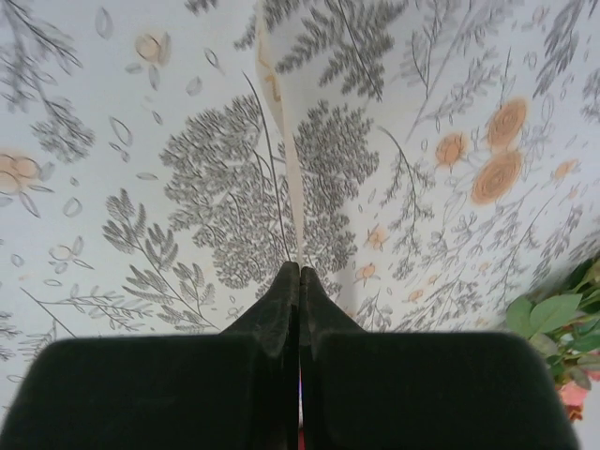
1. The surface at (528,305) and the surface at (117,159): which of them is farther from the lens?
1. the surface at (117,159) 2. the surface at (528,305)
2
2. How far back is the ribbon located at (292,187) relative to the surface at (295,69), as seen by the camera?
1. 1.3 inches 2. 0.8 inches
1
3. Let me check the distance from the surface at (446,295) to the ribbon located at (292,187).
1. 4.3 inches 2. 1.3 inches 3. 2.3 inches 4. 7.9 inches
4
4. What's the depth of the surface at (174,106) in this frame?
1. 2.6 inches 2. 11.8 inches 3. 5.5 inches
3
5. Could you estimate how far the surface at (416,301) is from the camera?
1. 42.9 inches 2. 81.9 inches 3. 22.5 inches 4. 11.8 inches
4
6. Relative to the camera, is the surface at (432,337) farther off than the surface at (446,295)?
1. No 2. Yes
1
